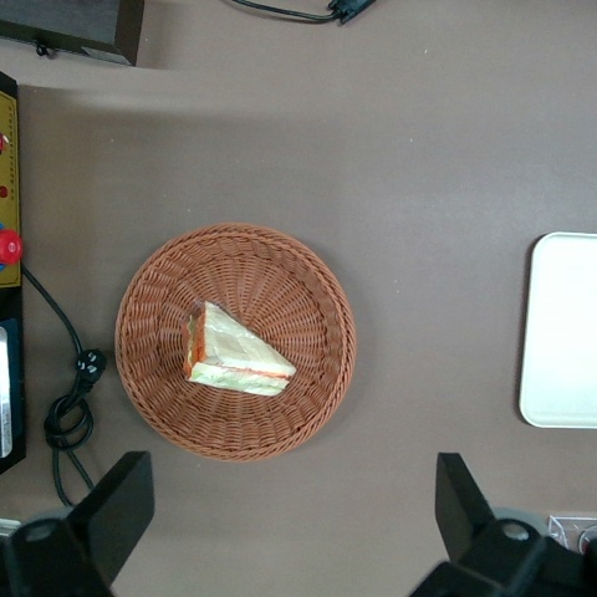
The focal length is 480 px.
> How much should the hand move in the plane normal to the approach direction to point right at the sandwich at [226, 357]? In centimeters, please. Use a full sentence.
In gripper coordinates, pointing the fingers straight at the sandwich at [226, 357] calls for a shift of 10.3 centimeters to the left and 6.5 centimeters down.
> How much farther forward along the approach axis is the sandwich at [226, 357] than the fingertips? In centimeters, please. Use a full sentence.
To be level with the sandwich at [226, 357], the gripper must still advance 36.0 centimeters.
